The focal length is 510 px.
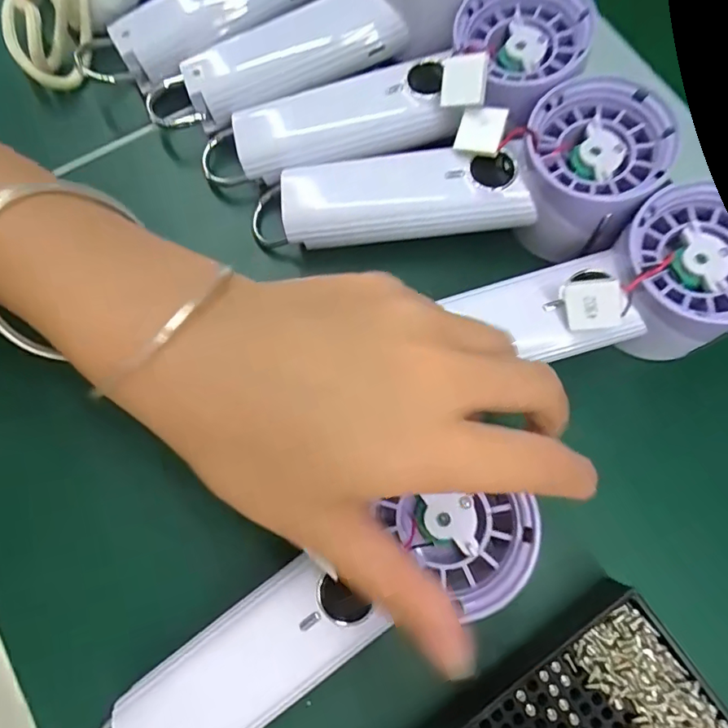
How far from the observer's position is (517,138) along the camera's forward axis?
23.4 cm

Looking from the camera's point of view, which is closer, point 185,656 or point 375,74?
point 185,656

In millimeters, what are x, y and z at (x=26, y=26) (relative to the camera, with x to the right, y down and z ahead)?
(-169, -169, 258)

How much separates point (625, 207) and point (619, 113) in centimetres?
4.8

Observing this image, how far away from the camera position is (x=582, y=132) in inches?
9.18

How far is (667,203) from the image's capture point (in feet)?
0.710

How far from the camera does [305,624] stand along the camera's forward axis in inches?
7.42

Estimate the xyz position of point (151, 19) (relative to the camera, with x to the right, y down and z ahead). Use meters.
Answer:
(-0.110, -0.179, 0.266)

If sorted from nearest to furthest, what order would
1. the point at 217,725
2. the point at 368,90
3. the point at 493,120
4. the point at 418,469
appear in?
the point at 418,469, the point at 217,725, the point at 493,120, the point at 368,90

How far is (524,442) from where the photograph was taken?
152 mm

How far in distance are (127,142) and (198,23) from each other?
7.2cm

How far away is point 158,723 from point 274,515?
0.106 m

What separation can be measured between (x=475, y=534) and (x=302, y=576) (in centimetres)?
6.7

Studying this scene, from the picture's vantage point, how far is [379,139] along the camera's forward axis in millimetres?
247

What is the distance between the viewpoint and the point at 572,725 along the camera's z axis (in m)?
0.201

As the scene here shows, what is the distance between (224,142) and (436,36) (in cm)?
12.0

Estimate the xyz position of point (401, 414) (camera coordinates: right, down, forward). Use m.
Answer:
(0.010, 0.014, 0.143)

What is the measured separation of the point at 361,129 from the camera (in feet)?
0.808

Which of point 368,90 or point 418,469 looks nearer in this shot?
point 418,469

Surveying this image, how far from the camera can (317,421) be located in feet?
0.471

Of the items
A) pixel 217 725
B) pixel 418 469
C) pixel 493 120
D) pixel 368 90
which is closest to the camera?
pixel 418 469

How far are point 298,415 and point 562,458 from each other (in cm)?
8.0

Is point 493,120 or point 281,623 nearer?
point 281,623
